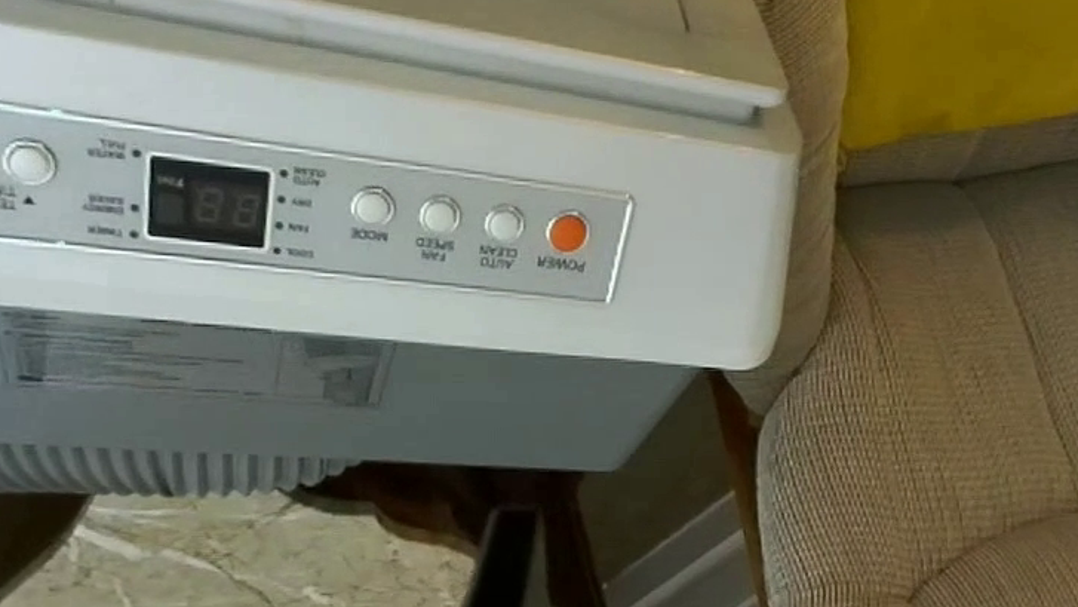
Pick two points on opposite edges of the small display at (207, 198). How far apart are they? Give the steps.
Actual size ≈ 2.9 cm
Edges: (202, 243), (212, 164)
Size in the image = √((212 − 202)² + (243 − 164)²) = 80 px
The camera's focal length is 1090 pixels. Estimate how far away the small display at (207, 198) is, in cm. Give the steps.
Distance from the camera = focal length × actual size / size in the image = 1090 × 2.9 / 80 = 39.5 cm
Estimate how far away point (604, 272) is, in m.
0.46
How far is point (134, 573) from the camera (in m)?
0.85
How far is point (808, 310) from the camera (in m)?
0.84
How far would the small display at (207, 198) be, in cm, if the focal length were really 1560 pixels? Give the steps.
Distance from the camera = focal length × actual size / size in the image = 1560 × 2.9 / 80 = 56.5 cm
